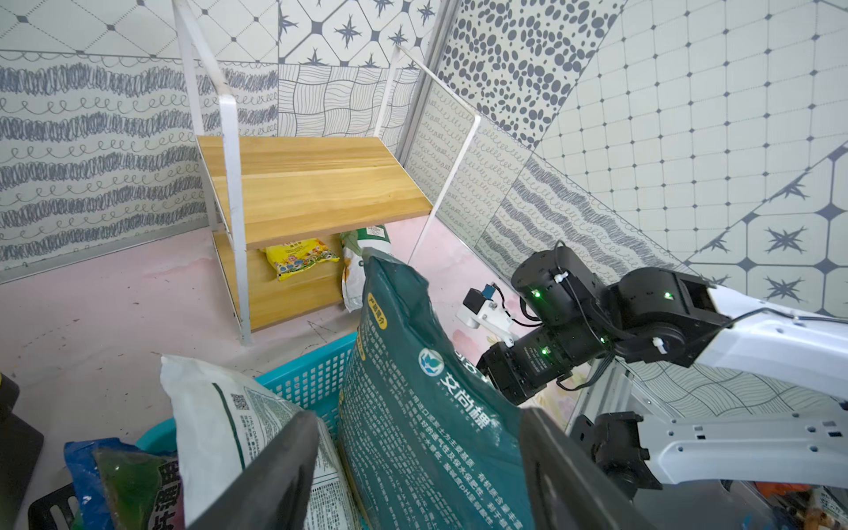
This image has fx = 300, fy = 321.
**Question:** Which one's nearer to the gripper jaws — the turquoise plastic basket @ (304, 381) or the tall dark-green plastic bag @ (428, 425)?
**Answer:** tall dark-green plastic bag

